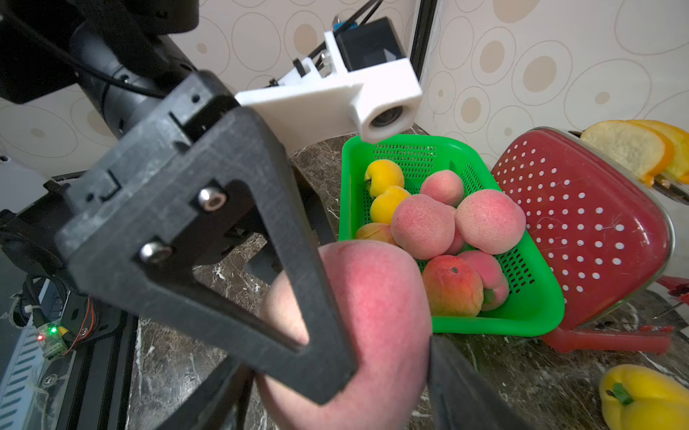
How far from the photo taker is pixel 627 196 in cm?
24.7

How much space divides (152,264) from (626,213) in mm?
379

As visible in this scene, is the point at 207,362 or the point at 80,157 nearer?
the point at 207,362

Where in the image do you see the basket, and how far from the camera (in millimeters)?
(541, 316), 264 millimeters

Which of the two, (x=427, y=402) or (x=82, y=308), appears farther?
(x=82, y=308)

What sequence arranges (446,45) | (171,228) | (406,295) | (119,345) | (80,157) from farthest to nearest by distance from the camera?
(446,45) → (80,157) → (119,345) → (406,295) → (171,228)

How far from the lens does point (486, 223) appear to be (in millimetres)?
307

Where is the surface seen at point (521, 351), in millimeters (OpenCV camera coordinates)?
(244, 177, 330)

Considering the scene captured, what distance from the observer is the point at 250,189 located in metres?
0.065

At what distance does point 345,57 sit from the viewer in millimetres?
111

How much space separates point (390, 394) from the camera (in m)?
0.076

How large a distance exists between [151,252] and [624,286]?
0.385 m

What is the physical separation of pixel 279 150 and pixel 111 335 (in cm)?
41.7

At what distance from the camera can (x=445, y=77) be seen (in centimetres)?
65.5

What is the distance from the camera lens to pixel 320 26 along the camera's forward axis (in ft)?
1.850

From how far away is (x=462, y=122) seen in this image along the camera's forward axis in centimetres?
64.1

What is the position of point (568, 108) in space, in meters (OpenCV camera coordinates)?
(0.412, -0.178, 0.440)

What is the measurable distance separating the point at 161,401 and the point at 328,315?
1.130 ft
